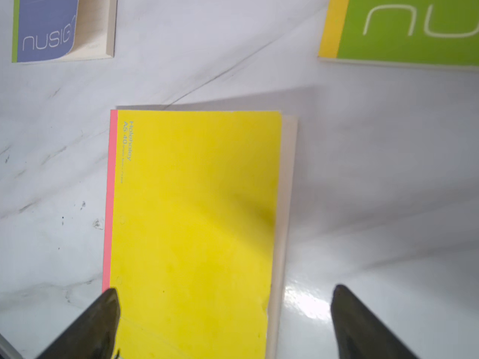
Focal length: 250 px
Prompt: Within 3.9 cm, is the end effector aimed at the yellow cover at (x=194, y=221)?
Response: yes

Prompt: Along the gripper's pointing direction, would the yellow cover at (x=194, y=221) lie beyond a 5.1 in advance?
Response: no

